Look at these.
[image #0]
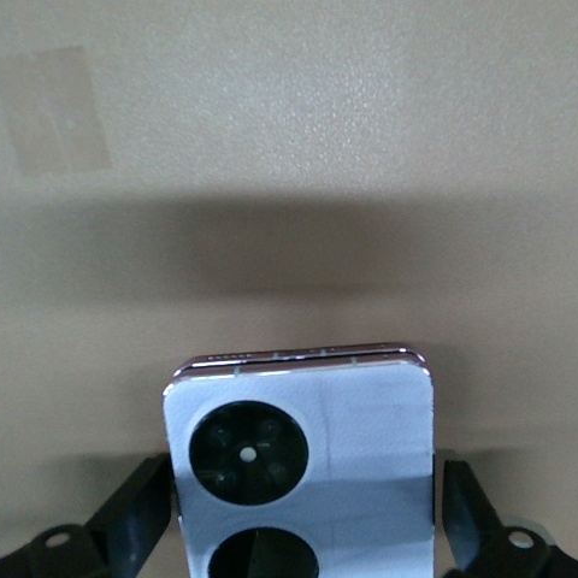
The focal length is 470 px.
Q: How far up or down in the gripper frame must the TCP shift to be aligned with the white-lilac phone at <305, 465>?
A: 1.7 centimetres up
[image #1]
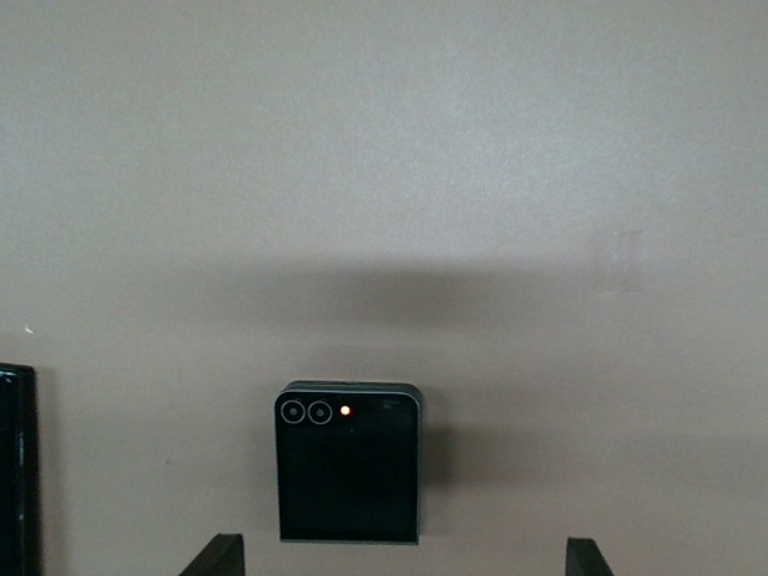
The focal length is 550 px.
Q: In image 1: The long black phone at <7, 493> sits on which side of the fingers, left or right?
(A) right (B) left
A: B
